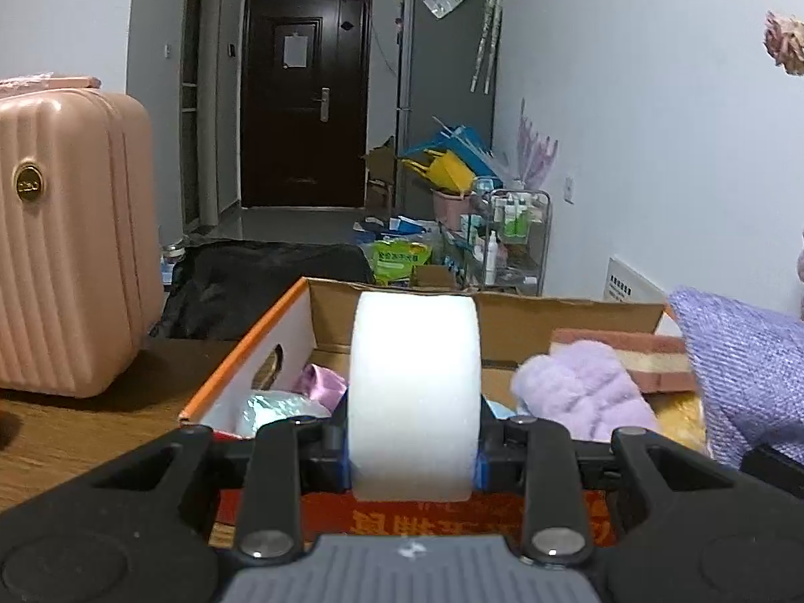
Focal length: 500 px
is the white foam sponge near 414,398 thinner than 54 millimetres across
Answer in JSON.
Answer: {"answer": true}
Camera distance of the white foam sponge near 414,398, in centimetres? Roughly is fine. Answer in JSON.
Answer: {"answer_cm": 11}
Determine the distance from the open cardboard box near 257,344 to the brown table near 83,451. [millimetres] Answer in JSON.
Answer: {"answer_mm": 151}
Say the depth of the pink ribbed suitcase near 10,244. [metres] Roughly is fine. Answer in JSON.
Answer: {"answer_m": 0.26}
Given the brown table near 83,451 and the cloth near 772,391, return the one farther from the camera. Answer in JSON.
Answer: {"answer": "brown table"}
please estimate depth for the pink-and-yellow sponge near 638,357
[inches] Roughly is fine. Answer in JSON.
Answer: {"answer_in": 10}
